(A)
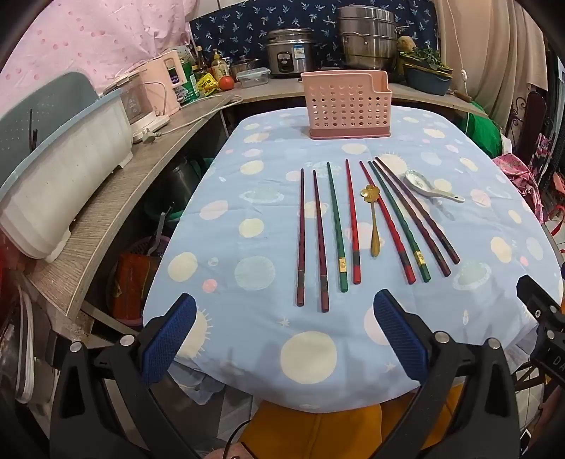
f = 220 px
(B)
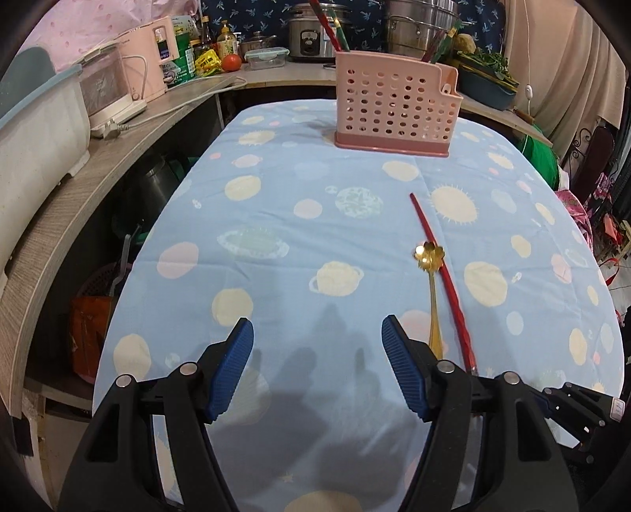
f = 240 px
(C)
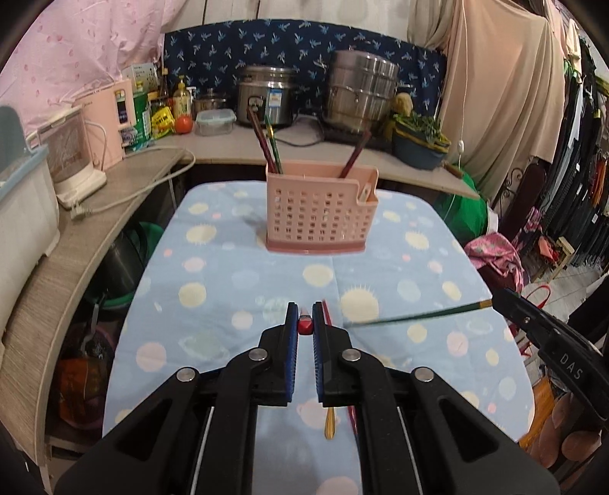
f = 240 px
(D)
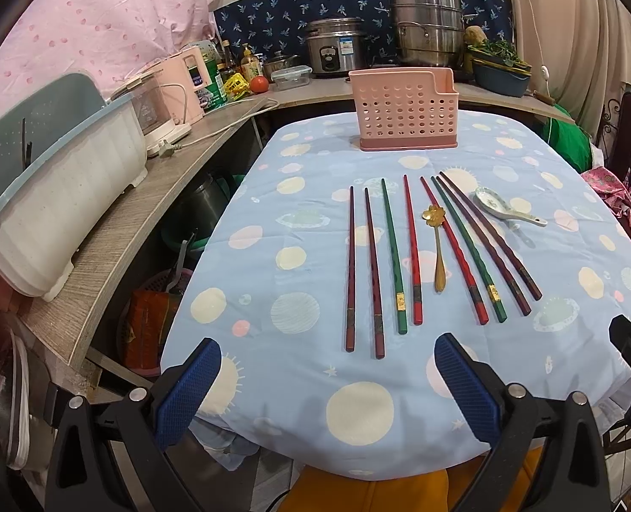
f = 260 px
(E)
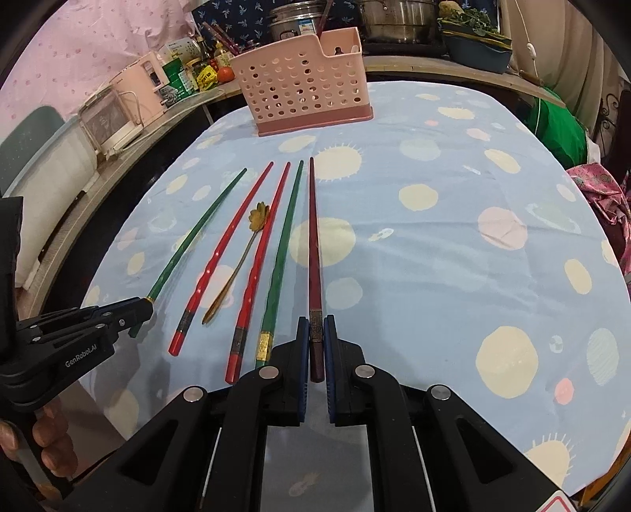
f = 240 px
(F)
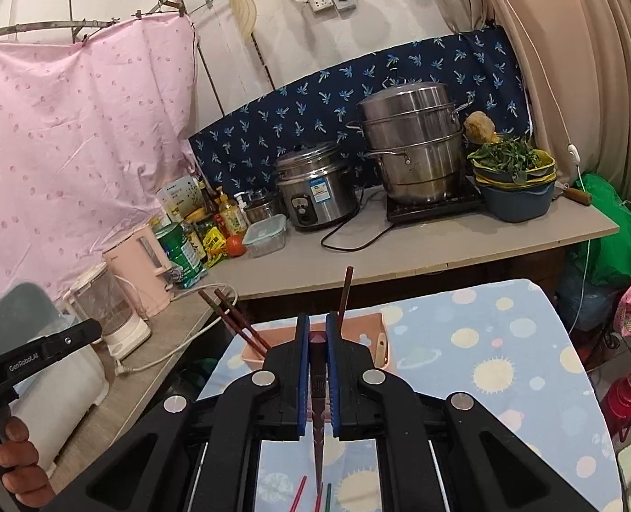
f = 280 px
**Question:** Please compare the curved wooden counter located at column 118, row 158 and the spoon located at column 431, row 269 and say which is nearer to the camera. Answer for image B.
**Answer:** the spoon

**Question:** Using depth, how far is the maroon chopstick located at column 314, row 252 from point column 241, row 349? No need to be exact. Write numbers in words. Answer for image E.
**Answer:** eighty-four millimetres

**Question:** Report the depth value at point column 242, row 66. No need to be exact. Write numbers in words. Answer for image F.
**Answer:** one thousand forty-six millimetres

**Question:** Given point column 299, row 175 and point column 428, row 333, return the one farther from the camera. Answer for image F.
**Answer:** point column 299, row 175

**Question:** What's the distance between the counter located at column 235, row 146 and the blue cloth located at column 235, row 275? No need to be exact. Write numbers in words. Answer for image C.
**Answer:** four hundred eighty-eight millimetres

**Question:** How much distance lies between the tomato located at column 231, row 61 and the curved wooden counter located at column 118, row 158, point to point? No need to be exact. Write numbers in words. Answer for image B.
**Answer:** six hundred seventy-five millimetres

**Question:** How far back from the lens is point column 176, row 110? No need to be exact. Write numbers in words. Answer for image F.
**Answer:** one thousand forty-one millimetres

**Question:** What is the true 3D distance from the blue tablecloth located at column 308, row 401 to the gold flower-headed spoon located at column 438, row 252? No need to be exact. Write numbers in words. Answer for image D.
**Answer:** one hundred ninety-six millimetres

